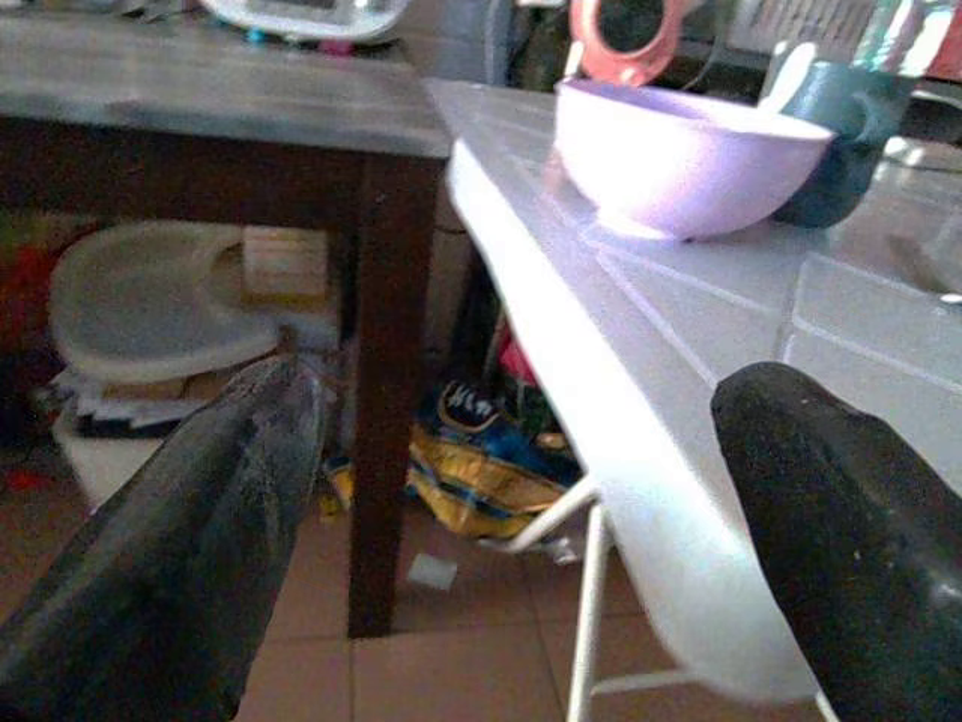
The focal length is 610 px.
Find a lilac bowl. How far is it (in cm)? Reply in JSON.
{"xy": [686, 149], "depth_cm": 26.8}
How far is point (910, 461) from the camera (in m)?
0.069
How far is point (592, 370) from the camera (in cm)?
22.1
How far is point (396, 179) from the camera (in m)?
0.485
